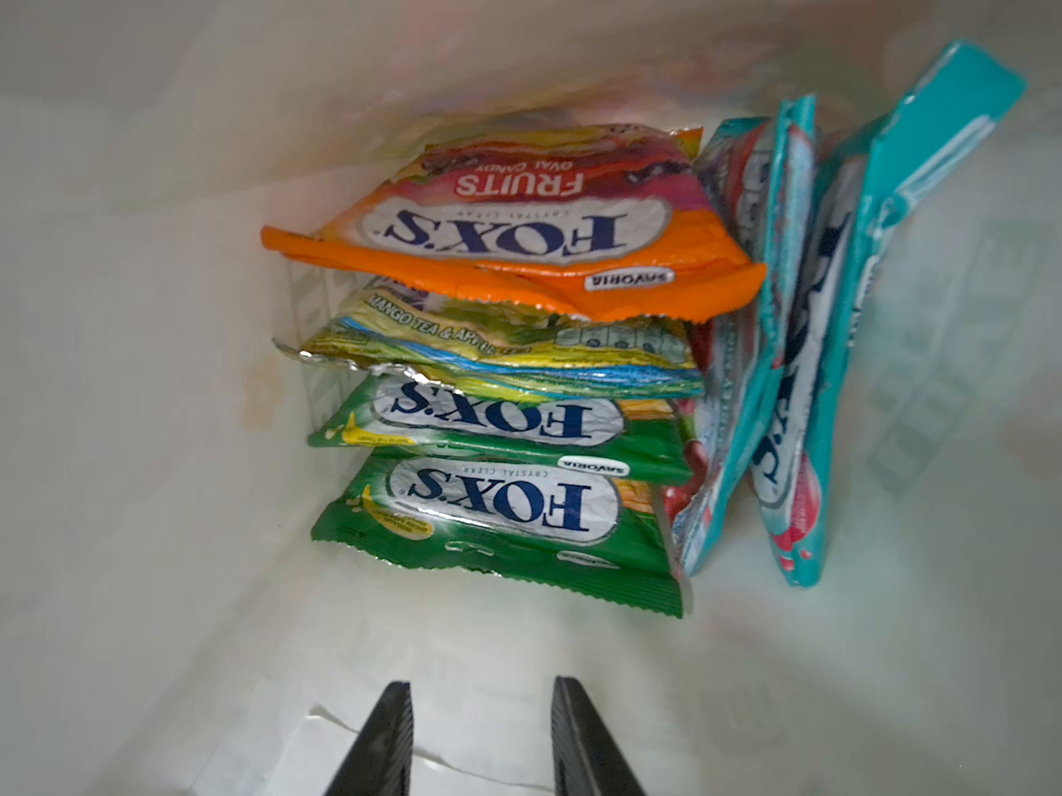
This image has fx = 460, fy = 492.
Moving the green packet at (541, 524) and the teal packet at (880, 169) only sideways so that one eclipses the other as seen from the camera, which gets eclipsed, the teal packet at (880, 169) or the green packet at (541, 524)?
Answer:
the green packet
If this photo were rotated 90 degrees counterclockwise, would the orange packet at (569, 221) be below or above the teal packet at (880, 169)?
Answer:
below
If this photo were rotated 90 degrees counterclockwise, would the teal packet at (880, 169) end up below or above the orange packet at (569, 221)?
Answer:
above
